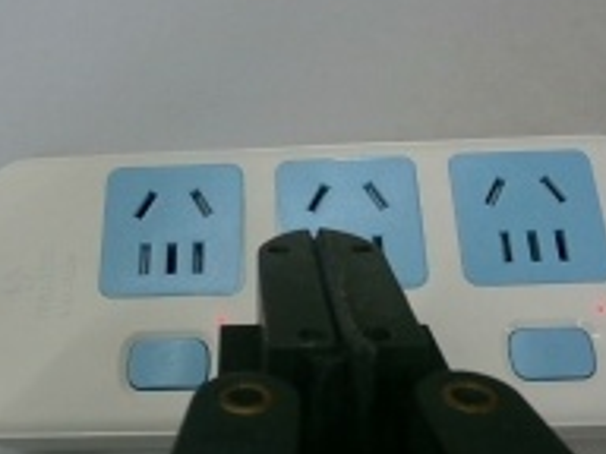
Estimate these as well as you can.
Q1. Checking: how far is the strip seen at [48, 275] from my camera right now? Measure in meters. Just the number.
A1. 0.162

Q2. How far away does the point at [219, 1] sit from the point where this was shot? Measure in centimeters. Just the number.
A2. 23.3

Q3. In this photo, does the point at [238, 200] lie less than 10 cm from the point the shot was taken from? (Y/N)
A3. N

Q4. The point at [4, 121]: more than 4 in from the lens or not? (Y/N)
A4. Y

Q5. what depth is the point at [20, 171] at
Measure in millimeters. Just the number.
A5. 174

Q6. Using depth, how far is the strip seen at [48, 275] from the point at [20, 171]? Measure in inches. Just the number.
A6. 1.2

